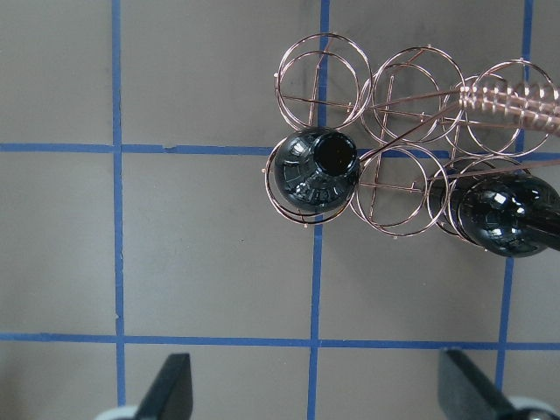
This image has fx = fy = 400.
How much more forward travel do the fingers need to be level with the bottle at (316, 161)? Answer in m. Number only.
0.082

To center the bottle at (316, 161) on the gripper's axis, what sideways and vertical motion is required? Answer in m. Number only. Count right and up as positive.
[0.008, 0.080]

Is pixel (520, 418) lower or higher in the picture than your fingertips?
lower

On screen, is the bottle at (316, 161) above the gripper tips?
yes

